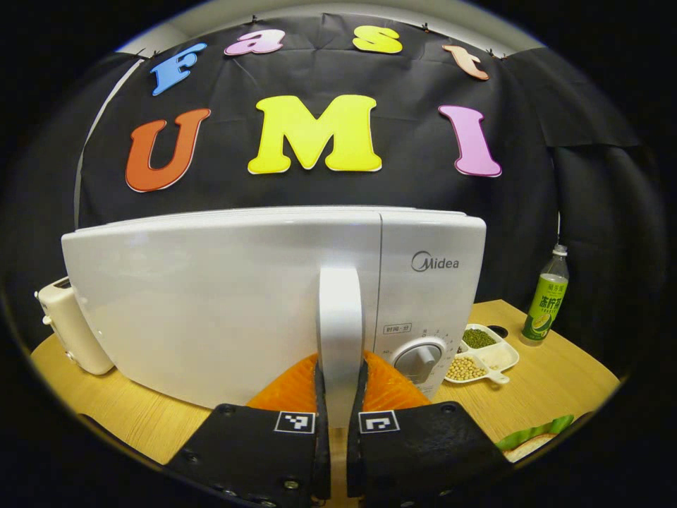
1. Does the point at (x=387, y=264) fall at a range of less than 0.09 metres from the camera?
no
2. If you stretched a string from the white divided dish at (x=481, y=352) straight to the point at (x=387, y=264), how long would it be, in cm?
approximately 29.1 centimetres
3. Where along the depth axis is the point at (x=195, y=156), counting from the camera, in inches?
approximately 18.6 inches
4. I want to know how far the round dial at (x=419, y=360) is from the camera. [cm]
approximately 12.7 centimetres
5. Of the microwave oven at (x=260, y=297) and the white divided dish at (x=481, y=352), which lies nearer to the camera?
the microwave oven
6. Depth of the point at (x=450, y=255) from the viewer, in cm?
approximately 11.7 centimetres
